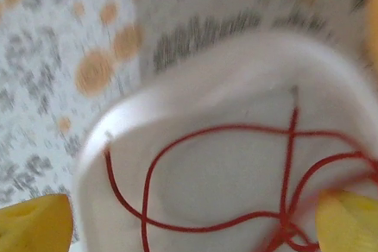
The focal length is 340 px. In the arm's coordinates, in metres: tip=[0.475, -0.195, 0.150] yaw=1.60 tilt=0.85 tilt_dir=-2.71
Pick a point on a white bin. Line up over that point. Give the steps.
White bin: at (192, 68)
Spot straight below the gripper: (278, 199)
Error right in the picture ≈ -0.027 m
Error up in the picture ≈ 0.068 m
Picture right, in the arm's axes = (cos(yaw), sin(yaw)) = (cos(1.60), sin(1.60)) = (-0.029, 1.000)
Picture up, in the arm's axes = (-sin(yaw), cos(yaw)) = (-1.000, -0.029)
Move = error right * picture right + error up * picture up = -0.027 * (-0.029, 1.000) + 0.068 * (-1.000, -0.029) = (-0.067, -0.029) m
Target = tip + move = (0.475, -0.195) + (-0.067, -0.029) = (0.408, -0.224) m
Length of the move = sqrt((-0.067)^2 + (-0.029)^2) = 0.073 m
Lined up to begin with (within 0.02 m)? 0.073 >= 0.02, so no
